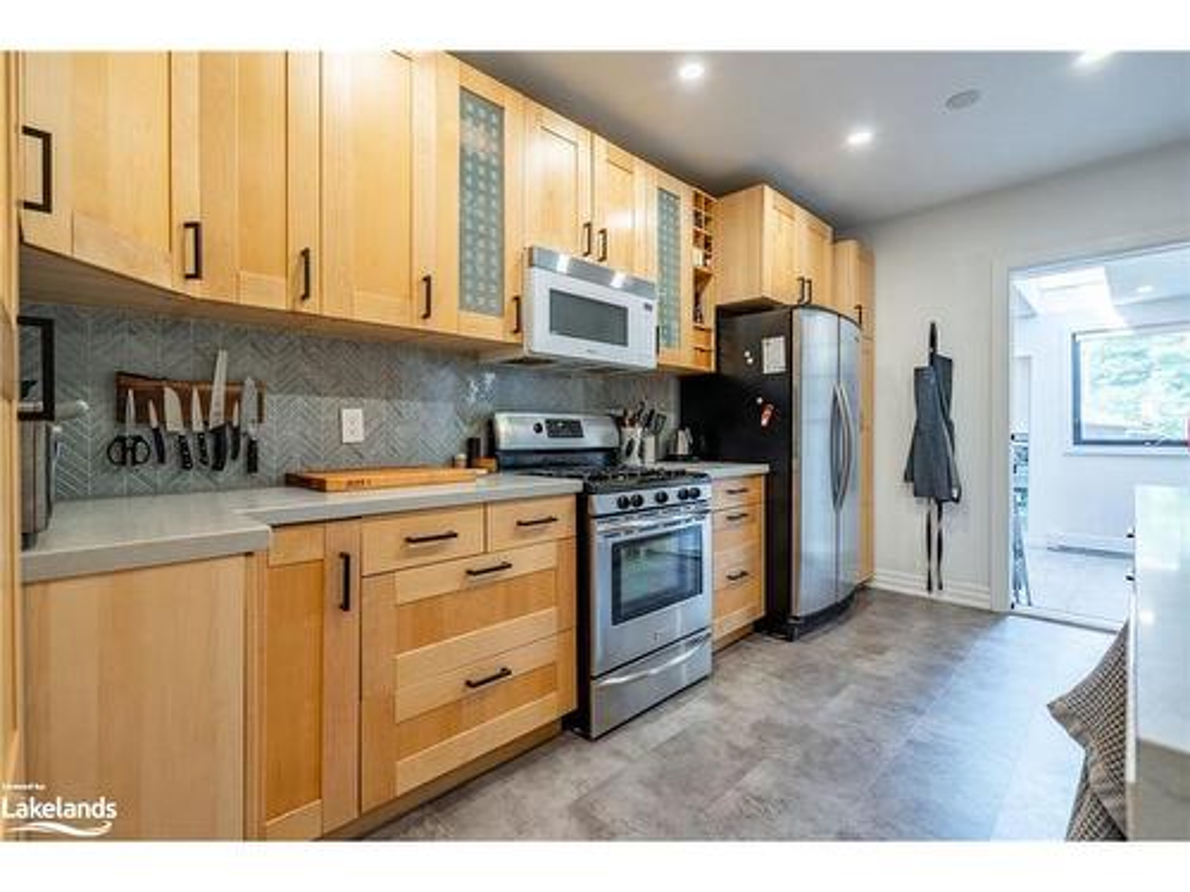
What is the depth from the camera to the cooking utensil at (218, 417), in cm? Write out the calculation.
Edge pixels: (218, 351), (218, 471)
Actual size across the line of sight ≈ 37.6 cm
Size in the image = 471 - 351 = 120 px
Focal length ≈ 540 px
Distance from the camera = focal length × actual size / size in the image = 540 × 37.6 / 120 = 169.2 cm
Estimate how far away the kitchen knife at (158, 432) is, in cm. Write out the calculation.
Edge pixels: (152, 399), (162, 465)
Actual size across the line of sight ≈ 19.6 cm
Size in the image = √((162 - 152)² + (465 - 399)²) = 67 px
Distance from the camera = focal length × actual size / size in the image = 540 × 19.6 / 67 = 158.0 cm
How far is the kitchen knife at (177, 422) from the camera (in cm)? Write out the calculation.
Edge pixels: (164, 385), (188, 470)
Actual size across the line of sight ≈ 26.0 cm
Size in the image = √((188 - 164)² + (470 - 385)²) = 88 px
Distance from the camera = focal length × actual size / size in the image = 540 × 26.0 / 88 = 159.5 cm
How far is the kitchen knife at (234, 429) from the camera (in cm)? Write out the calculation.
Edge pixels: (236, 399), (235, 460)
Actual size across the line of sight ≈ 19.5 cm
Size in the image = √((236 - 235)² + (460 - 399)²) = 61 px
Distance from the camera = focal length × actual size / size in the image = 540 × 19.5 / 61 = 172.6 cm
